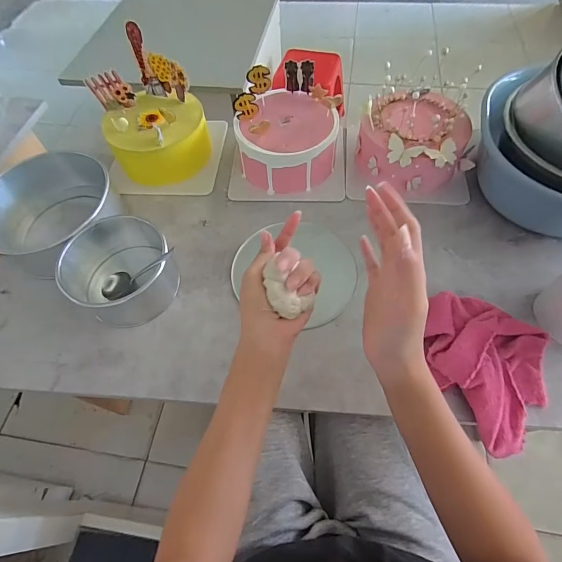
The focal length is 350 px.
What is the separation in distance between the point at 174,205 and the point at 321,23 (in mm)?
1892

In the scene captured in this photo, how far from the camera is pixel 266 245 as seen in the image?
34.1 cm

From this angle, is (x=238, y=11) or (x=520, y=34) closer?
(x=238, y=11)

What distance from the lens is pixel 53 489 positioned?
0.807 meters

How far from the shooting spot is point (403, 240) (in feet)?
0.801

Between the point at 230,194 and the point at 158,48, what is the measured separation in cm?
48.5

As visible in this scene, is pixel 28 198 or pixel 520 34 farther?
pixel 520 34

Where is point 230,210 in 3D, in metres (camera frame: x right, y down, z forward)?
(-0.089, -0.123, 0.613)

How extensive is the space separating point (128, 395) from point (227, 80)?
813 mm

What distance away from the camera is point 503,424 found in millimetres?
413

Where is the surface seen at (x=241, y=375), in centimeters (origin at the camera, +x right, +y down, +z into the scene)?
(-3.5, 8.4, 31.1)

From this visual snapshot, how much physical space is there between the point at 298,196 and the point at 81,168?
1.208ft

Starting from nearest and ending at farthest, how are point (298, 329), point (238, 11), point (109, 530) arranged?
point (298, 329) < point (109, 530) < point (238, 11)

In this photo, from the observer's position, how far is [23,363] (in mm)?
488

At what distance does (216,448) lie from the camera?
30.0 centimetres

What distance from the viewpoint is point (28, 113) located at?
79.2 centimetres

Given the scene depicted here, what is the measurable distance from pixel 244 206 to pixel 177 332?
25.2cm

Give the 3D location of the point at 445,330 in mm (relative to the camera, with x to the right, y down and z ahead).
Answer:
(212, 64, 449)

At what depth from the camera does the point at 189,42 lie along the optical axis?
84.2 centimetres

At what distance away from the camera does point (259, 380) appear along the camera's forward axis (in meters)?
0.308

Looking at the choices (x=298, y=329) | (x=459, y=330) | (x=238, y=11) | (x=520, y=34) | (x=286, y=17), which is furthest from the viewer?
(x=286, y=17)

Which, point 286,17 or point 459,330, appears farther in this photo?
point 286,17

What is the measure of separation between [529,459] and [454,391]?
0.577m
